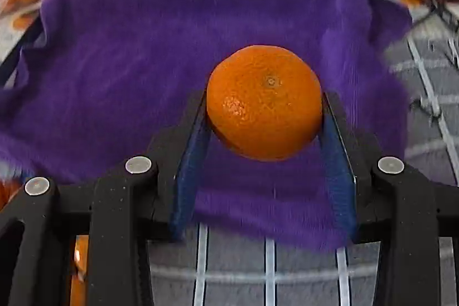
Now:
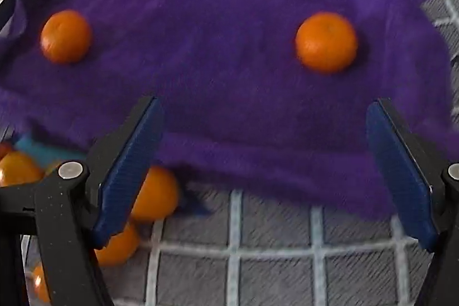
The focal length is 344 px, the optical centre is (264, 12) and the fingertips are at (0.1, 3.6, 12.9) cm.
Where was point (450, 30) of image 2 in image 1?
[412, 74]
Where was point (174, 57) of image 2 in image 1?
[156, 106]
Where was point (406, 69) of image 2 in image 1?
[357, 120]
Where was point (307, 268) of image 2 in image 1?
[261, 291]
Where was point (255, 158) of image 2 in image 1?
[222, 198]
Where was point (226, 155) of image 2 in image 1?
[198, 194]
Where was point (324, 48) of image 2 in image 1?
[286, 95]
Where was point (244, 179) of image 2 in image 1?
[211, 215]
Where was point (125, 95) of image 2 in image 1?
[115, 140]
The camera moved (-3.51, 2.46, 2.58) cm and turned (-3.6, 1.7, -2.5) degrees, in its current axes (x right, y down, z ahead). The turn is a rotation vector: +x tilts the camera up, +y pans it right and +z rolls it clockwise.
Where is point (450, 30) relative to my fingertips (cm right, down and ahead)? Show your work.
Same point in image 1: (412, 74)
Lens distortion: too large to triangulate
Depth ≈ 24.2 cm
Right of the camera ≈ 14.6 cm
Down from the camera ≈ 1.4 cm
Offset = (right, down, depth) − fingertips = (14.6, 1.4, 24.2) − (0.1, 3.6, 12.9) = (14.5, -2.2, 11.3) cm
Is that point where the fingertips would close? no
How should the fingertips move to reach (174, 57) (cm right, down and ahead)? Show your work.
Same point in image 1: (156, 106)
Lens distortion: too large to triangulate
Depth ≈ 23.7 cm
Right of the camera ≈ -6.4 cm
Down from the camera ≈ 3.2 cm
Offset = (right, down, depth) − fingertips = (-6.4, 3.2, 23.7) − (0.1, 3.6, 12.9) = (-6.5, -0.4, 10.8) cm
Is that point where the fingertips would close? no
